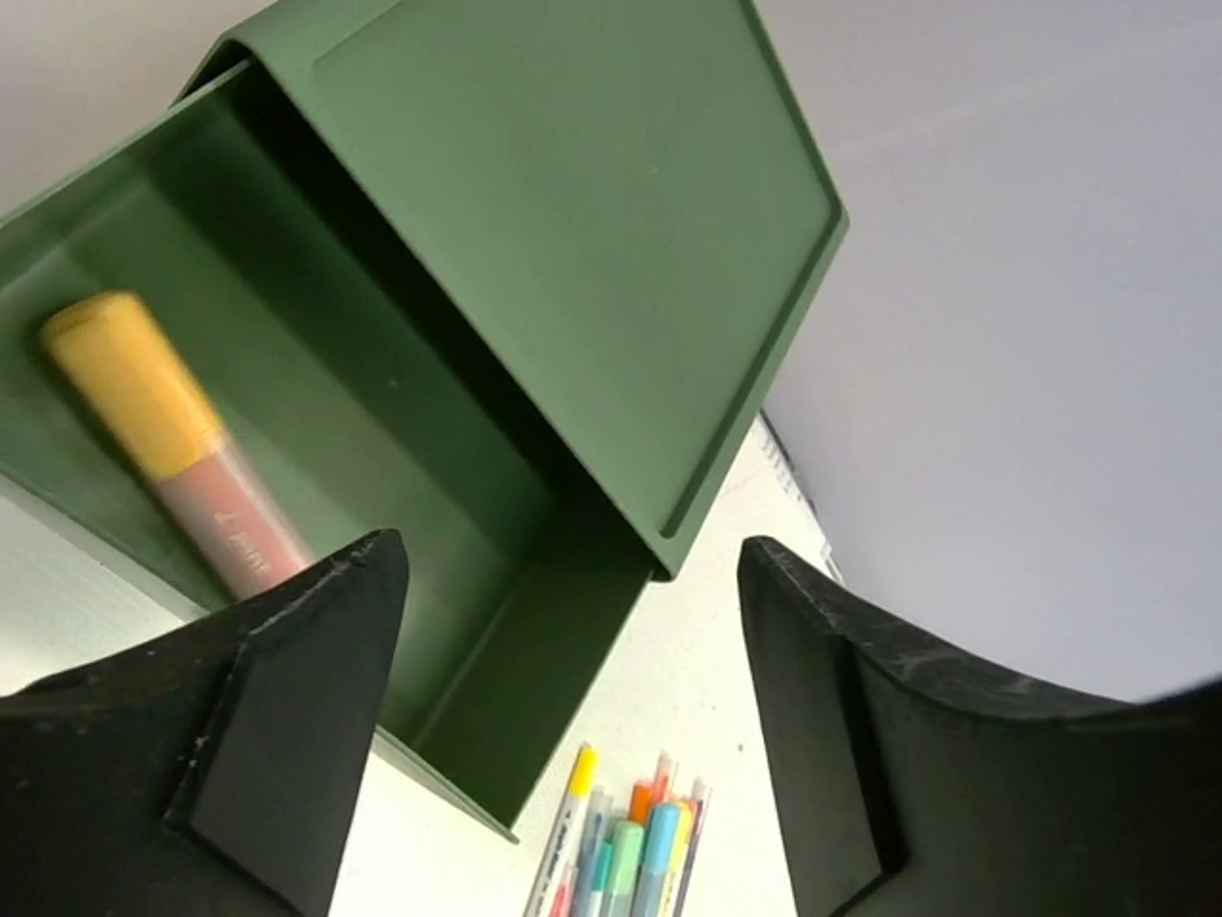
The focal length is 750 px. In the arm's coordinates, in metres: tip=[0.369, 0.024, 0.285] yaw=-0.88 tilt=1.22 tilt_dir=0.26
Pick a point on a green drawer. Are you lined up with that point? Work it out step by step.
Green drawer: pixel (482, 262)
Spot straight below the gripper: (433, 552)
Gap right in the image ≈ 0.009 m
Gap up in the image ≈ 0.074 m
Image right, in the arm's axes = (cos(yaw), sin(yaw)) = (cos(-0.88), sin(-0.88)) = (0.637, -0.771)
Image up, in the arm's axes = (-sin(yaw), cos(yaw)) = (0.771, 0.637)
Move = gap right × image right + gap up × image up = 0.009 × (0.637, -0.771) + 0.074 × (0.771, 0.637) = (0.063, 0.040) m
Goal = tip + move = (0.369, 0.024) + (0.063, 0.040) = (0.432, 0.064) m
Length of the move = √(0.063² + 0.040²) = 0.075 m
Lined up (within 0.02 m)? 0.075 ≥ 0.02, so no
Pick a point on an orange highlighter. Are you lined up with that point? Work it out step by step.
Orange highlighter: pixel (107, 344)
Spot straight below the gripper: (433, 552)
Gap right in the image ≈ -0.057 m
Gap up in the image ≈ 0.050 m
Image right, in the arm's axes = (cos(yaw), sin(yaw)) = (cos(-0.88), sin(-0.88)) = (0.637, -0.771)
Image up, in the arm's axes = (-sin(yaw), cos(yaw)) = (0.771, 0.637)
Move = gap right × image right + gap up × image up = -0.057 × (0.637, -0.771) + 0.050 × (0.771, 0.637) = (0.002, 0.076) m
Goal = tip + move = (0.369, 0.024) + (0.002, 0.076) = (0.371, 0.100) m
Length of the move = √(0.002² + 0.076²) = 0.076 m
Lined up (within 0.02 m)? 0.076 ≥ 0.02, so no
